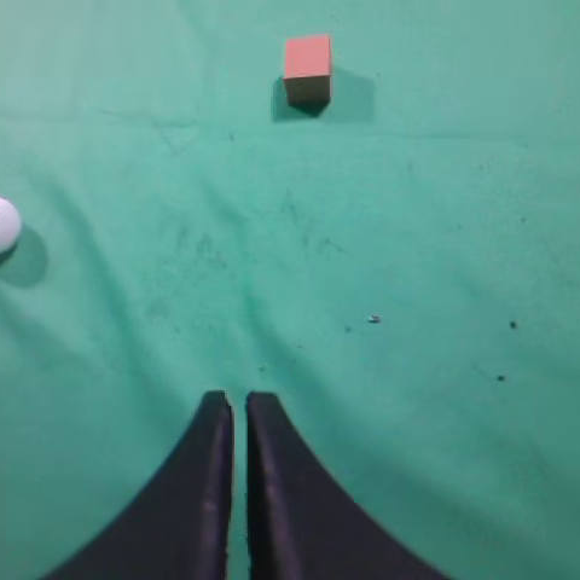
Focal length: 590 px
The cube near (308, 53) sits 39.4 cm from the camera.
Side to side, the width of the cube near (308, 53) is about 3.0 cm.
